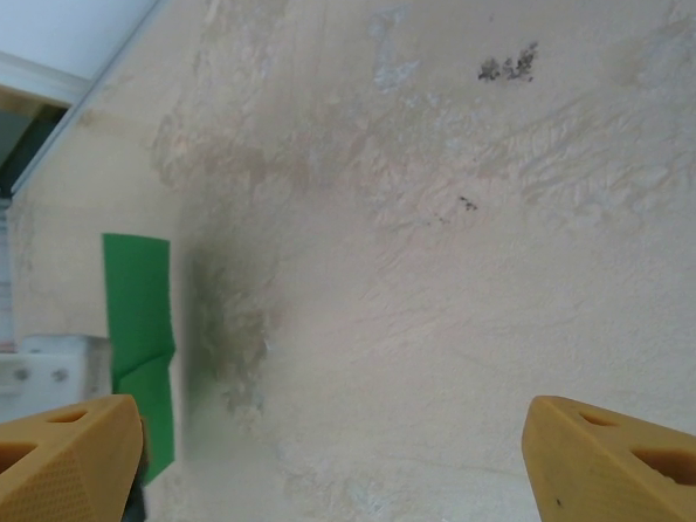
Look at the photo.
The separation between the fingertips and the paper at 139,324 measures 280mm.
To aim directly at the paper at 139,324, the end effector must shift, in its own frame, down.
